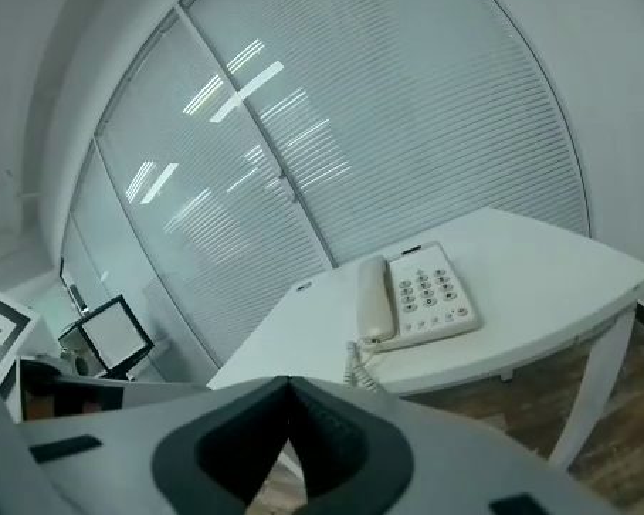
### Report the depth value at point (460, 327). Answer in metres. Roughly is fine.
Approximately 0.26 m

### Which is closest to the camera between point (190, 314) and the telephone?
The telephone

